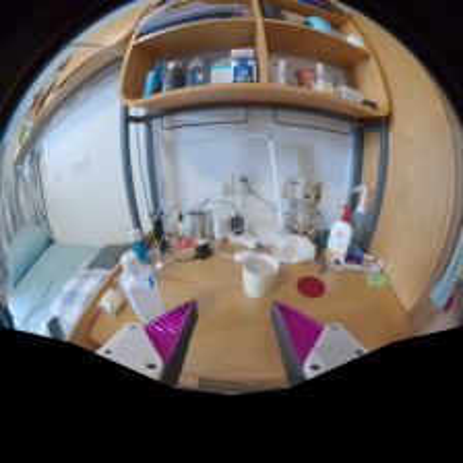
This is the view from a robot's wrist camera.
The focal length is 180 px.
Measure the width of the white cup @ x=257, y=284 from the image. Measure in inches. Answer: 3.0 in.
Give the depth of the white cup @ x=257, y=284 relative to the camera. Measure in inches. Answer: 15.9 in.
Distance of the white spray bottle @ x=358, y=215 from the lens (inches)? Answer: 20.5 in.
